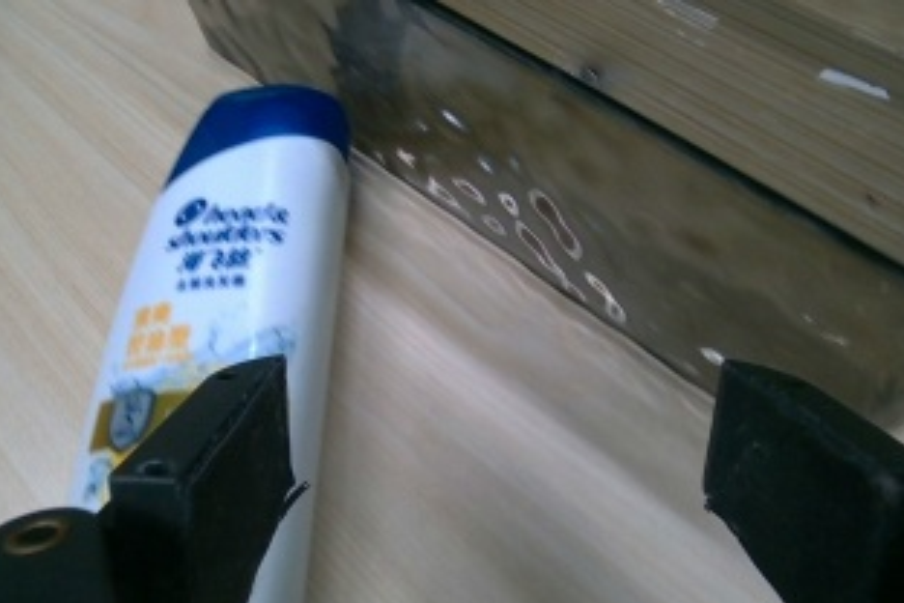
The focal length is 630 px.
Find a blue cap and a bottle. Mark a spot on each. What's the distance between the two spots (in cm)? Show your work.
Blue cap: at (250, 114), depth ≈ 18.3 cm
Bottle: at (230, 291), depth ≈ 15.6 cm
Offset across the image ≈ 5.4 cm
Depth offset = 18.3 - 15.6 = 2.7 cm
Distance = √(offset across the image² + depth offset²) = √(5.4² + 2.7²) = 6.0 cm
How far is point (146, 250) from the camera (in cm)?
17.2
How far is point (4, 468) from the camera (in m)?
0.181
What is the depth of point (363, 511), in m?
0.169
